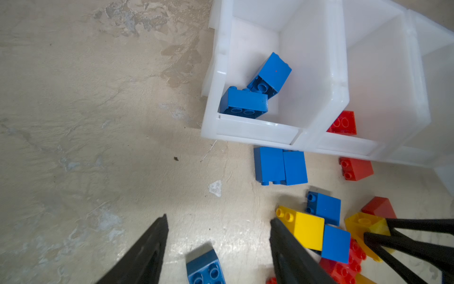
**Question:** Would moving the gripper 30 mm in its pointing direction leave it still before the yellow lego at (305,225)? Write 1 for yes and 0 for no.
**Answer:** 1

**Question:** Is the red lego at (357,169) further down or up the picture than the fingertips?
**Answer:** Up.

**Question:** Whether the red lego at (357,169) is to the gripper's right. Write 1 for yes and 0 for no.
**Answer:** 1

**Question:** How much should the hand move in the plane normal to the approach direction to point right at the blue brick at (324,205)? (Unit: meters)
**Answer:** 0.134 m to the right; 0.075 m down.

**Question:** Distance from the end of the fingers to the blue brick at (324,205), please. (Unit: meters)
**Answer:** Roughly 0.174 m.

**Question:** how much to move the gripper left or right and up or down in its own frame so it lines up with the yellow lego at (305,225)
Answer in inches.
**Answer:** 3.7 in to the right; 2.7 in down.

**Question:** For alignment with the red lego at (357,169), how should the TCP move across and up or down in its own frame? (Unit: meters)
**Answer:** 0.198 m to the right; 0.051 m down.

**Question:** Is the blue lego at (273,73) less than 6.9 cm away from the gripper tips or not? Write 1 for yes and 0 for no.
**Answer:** 0

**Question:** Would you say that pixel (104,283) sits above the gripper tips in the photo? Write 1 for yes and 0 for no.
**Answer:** 0.

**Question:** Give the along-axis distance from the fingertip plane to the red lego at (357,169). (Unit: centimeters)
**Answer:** Roughly 12.1 cm.

